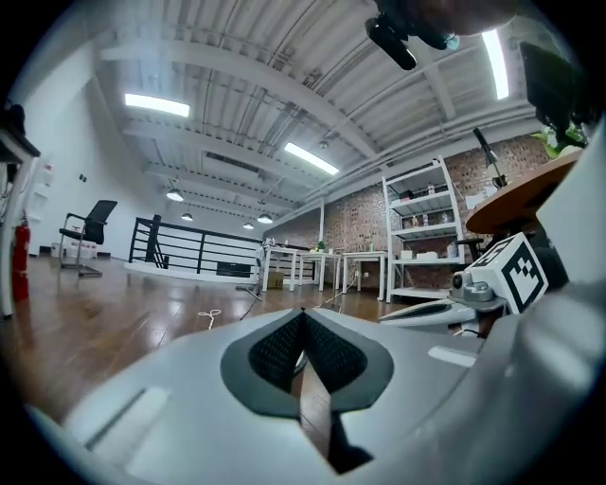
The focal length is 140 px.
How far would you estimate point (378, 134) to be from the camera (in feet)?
7.42

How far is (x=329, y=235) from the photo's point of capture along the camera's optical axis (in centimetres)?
397.0

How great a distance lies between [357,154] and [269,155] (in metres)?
2.13

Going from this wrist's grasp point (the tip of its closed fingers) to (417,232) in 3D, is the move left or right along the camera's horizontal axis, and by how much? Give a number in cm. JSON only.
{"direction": "right", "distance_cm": 164.1}

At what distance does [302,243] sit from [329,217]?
1418mm

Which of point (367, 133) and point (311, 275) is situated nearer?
point (367, 133)

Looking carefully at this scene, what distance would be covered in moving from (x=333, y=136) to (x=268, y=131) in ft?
4.41

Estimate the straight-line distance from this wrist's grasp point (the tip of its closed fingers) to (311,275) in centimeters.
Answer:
404.9

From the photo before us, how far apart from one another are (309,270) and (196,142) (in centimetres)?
429.4

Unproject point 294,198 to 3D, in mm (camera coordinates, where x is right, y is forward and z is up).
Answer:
(-322, 5524, 1624)

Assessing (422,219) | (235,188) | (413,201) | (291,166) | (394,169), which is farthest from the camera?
(235,188)

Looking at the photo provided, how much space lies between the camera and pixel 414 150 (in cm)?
208.1

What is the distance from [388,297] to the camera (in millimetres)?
1788

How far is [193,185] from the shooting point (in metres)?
4.58

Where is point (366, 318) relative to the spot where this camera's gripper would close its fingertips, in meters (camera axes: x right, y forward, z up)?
(0.608, 1.080, -0.704)

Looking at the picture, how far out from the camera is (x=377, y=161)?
2.59 m

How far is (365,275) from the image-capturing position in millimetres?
2861

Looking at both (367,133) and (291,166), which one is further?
(291,166)

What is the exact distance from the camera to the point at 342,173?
326.3 cm

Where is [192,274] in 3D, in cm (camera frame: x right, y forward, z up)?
(-211.5, 233.0, -67.6)

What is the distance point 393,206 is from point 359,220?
1252mm

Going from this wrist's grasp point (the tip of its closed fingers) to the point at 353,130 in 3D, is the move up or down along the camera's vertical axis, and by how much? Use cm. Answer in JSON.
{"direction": "up", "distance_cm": 195.7}

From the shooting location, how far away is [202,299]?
4.158ft

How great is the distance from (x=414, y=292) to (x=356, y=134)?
105.32 inches

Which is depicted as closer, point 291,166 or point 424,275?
point 424,275

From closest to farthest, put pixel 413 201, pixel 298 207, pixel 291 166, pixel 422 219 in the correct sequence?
pixel 413 201 < pixel 422 219 < pixel 291 166 < pixel 298 207

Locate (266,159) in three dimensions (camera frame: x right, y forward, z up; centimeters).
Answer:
(-88.2, 322.2, 198.1)
